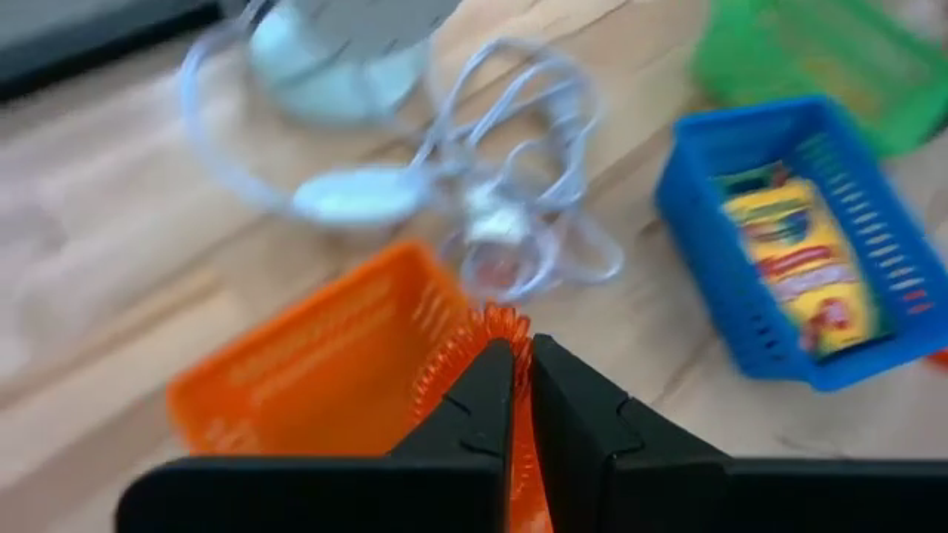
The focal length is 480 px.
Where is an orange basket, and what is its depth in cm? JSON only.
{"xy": [301, 393], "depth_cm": 22.6}
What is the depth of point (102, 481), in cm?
20.3
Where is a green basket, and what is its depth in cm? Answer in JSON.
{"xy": [797, 30], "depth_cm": 36.4}
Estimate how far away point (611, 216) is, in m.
0.296
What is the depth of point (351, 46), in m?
0.217
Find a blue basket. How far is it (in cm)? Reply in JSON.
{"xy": [797, 131], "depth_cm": 29.3}
